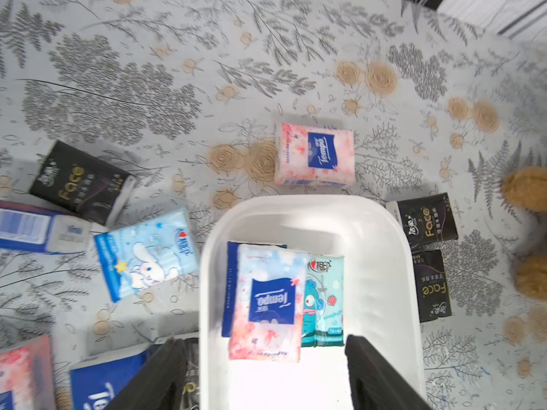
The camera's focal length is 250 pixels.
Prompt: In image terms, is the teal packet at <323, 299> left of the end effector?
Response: no

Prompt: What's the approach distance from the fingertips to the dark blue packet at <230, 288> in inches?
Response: about 3.0 inches

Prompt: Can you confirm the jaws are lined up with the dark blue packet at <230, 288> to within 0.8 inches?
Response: no

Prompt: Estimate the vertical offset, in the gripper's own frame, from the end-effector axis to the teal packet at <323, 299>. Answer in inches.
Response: 2.8 inches down

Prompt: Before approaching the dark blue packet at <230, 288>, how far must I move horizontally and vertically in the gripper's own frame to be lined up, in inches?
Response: 0.9 inches to the left; 1.7 inches down

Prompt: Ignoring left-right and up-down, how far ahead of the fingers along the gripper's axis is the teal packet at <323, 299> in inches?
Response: about 3.6 inches

